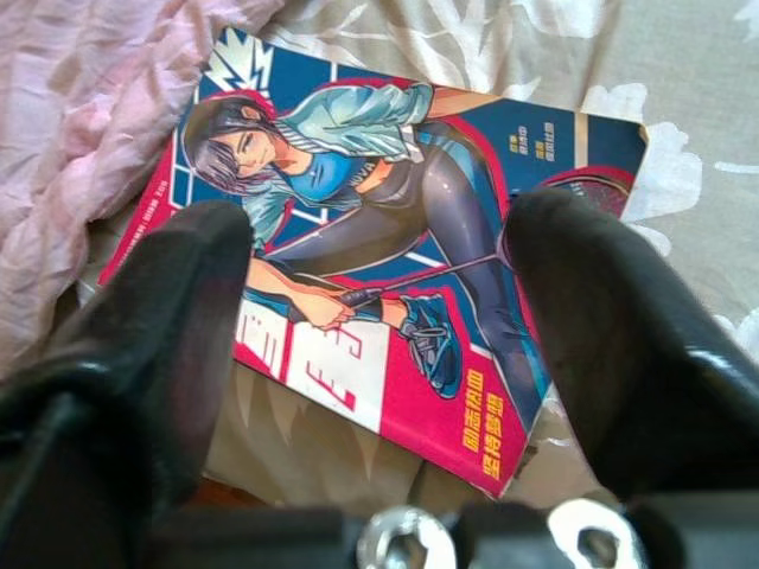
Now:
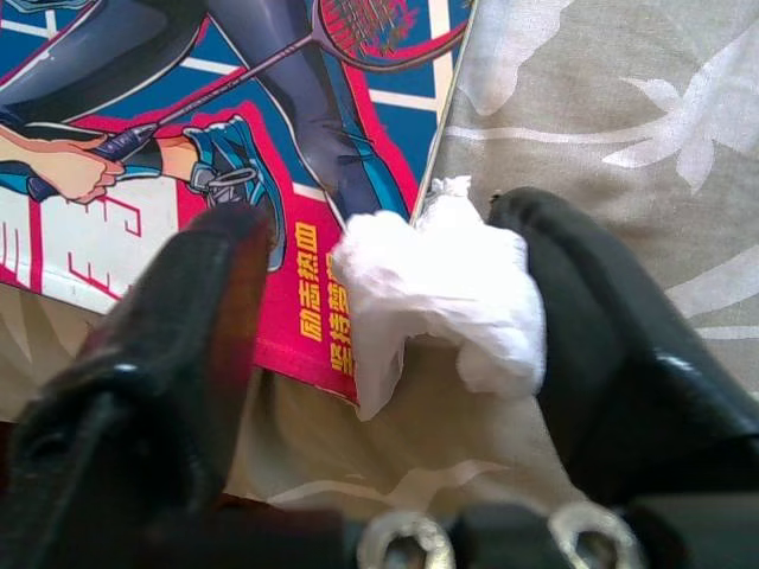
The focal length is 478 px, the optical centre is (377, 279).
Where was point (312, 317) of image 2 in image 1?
[472, 434]
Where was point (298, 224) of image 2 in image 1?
[470, 370]
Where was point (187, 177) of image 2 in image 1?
[398, 326]
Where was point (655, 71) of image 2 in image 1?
[718, 310]
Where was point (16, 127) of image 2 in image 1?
[287, 274]
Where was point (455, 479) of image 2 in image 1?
out of view
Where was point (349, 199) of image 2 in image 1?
[508, 361]
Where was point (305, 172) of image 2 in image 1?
[480, 338]
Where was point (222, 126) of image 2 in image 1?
[427, 298]
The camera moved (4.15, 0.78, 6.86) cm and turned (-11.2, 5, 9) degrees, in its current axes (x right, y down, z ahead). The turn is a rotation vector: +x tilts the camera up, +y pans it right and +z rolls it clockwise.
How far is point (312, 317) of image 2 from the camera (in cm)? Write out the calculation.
In image 1: (472, 434)
Lens distortion: small
With the camera's turn undone = (472, 434) rotated by (11.2, -5, -9) degrees = (441, 322)
Shift in x = 441 - 312 = 129 px
Pixels from centre = 441 - 377 = 64 px
Depth = (focal length × move right - pixels from centre × move ahead) / shift = (478 × 4.15 - 64 × 6.86) / 129 = (1983.7 - 439.04) / 129 = 1544.66 / 129 = 12.0 cm
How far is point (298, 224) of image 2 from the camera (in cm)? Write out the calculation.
In image 1: (470, 370)
Lens distortion: small
With the camera's turn undone = (470, 370) rotated by (11.2, -5, -9) degrees = (432, 263)
Shift in x = 432 - 298 = 134 px
Pixels from centre = 432 - 377 = 55 px
Depth = (focal length × move right - pixels from centre × move ahead) / shift = (478 × 4.15 - 55 × 6.86) / 134 = (1983.7 - 377.3) / 134 = 1606.4 / 134 = 12.0 cm
